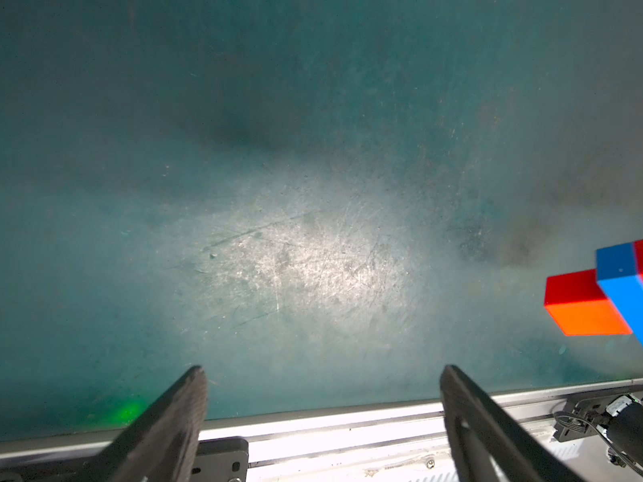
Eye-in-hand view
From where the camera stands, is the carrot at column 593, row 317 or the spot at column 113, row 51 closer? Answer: spot at column 113, row 51
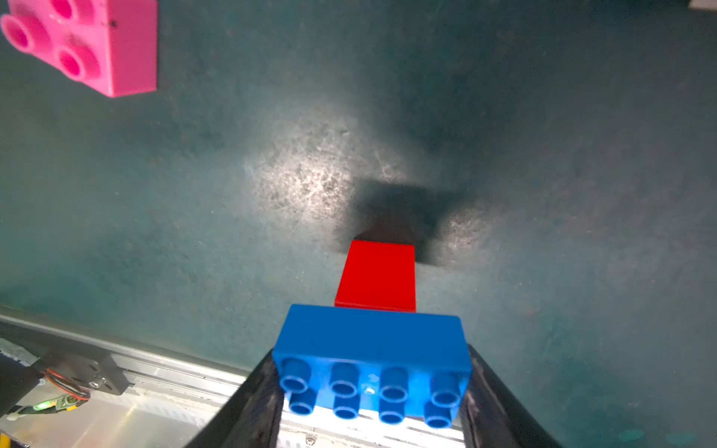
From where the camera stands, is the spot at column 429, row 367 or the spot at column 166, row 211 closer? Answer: spot at column 429, row 367
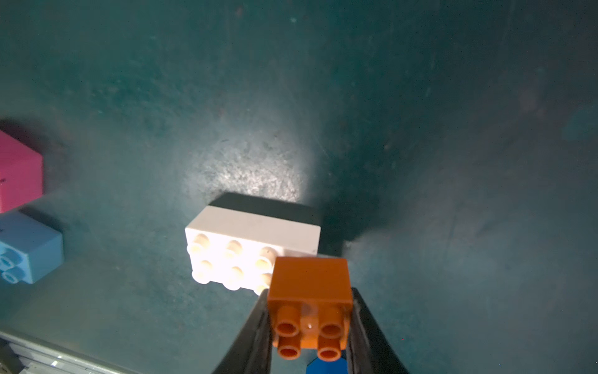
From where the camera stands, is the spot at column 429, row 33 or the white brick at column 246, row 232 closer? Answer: spot at column 429, row 33
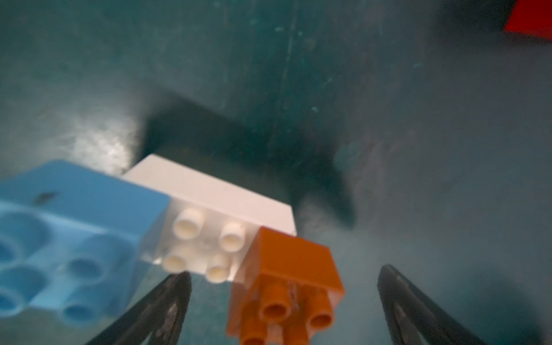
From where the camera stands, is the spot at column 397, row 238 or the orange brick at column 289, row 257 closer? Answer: orange brick at column 289, row 257
